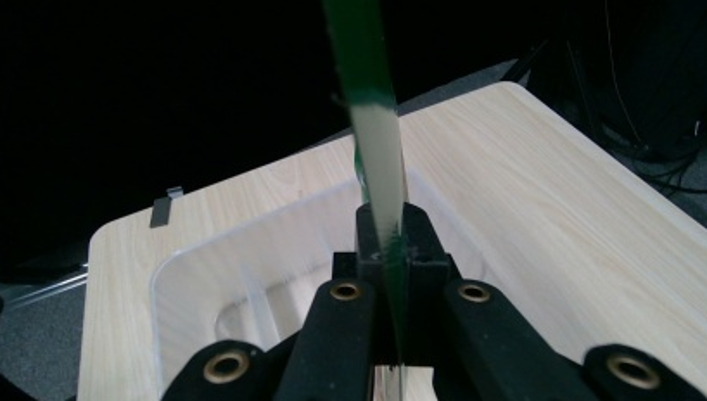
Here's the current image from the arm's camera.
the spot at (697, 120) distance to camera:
1.130 metres.
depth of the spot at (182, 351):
0.289 metres.
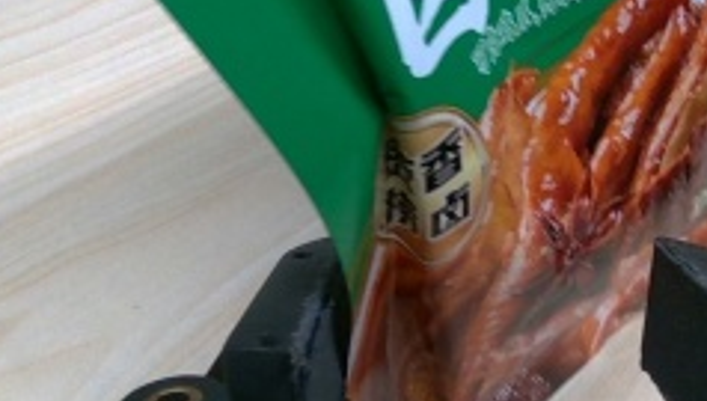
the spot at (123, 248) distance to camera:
0.194 metres.
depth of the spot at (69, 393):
0.164 metres.
